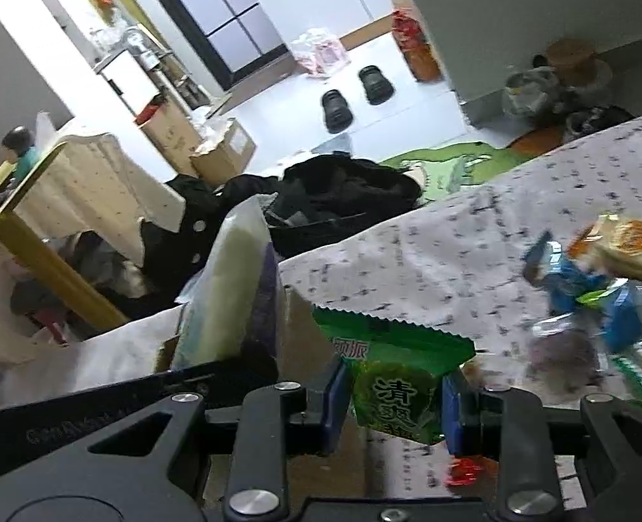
[INFO] closer to camera (the spot at (x=497, y=233) vs the spot at (x=217, y=150)): the spot at (x=497, y=233)
[INFO] lens-to-spot at (x=114, y=7) distance: 265 centimetres
[INFO] the spot at (x=245, y=37) depth beyond the spot at (x=540, y=19): 182 centimetres
[INFO] depth reading for the spot at (x=149, y=304): 156 centimetres
[INFO] camera range to the spot at (x=600, y=419): 7 centimetres
